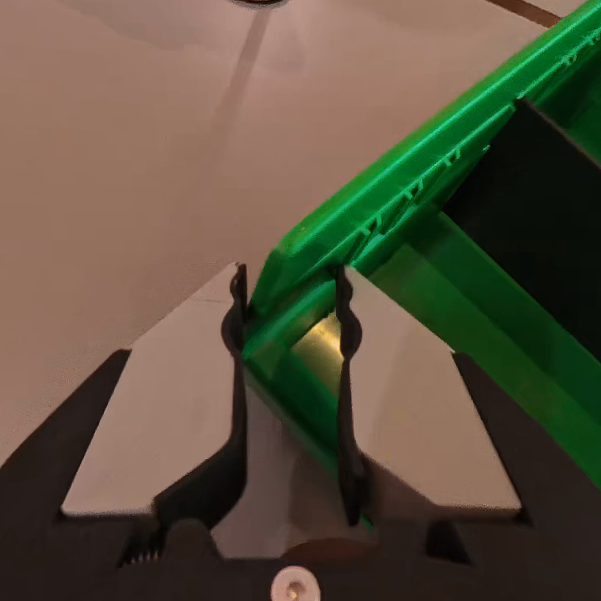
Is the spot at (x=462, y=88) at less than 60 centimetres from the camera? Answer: yes
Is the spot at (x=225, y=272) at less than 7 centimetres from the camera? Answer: no
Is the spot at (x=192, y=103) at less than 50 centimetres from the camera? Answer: yes
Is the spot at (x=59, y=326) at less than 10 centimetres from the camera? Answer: no
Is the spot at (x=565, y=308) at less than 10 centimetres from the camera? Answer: no
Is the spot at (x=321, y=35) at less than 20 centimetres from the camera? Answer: no
